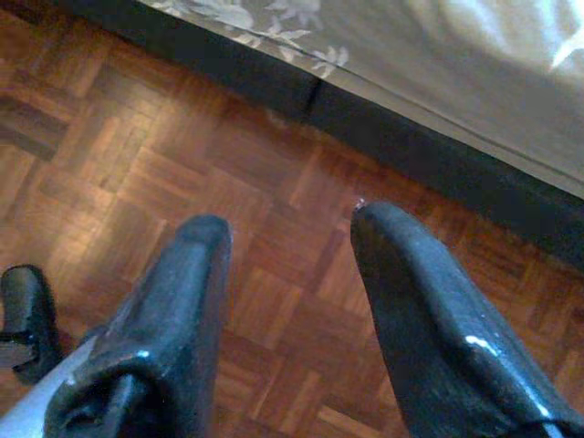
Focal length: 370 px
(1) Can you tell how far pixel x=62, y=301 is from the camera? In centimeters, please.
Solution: 63.7
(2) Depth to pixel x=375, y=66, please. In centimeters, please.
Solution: 40.4
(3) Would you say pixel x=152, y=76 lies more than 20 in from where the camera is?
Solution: yes
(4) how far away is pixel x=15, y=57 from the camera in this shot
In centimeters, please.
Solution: 63.4
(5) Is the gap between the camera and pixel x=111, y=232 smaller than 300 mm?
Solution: no
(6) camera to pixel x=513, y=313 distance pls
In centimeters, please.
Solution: 73.0
